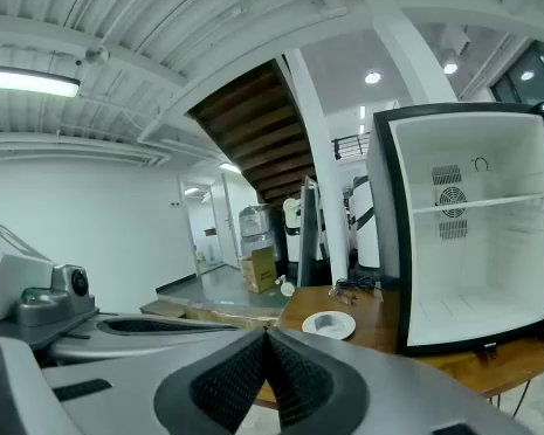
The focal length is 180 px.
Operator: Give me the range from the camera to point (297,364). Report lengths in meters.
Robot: 0.067 meters.
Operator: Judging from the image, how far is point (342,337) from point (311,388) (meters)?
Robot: Estimated: 0.496 meters.
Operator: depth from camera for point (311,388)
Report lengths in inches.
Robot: Looks like 2.2 inches.
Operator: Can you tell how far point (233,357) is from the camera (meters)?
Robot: About 0.065 meters from the camera.
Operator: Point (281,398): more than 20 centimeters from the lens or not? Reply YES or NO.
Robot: NO
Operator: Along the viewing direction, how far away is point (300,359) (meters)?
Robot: Around 0.067 meters.
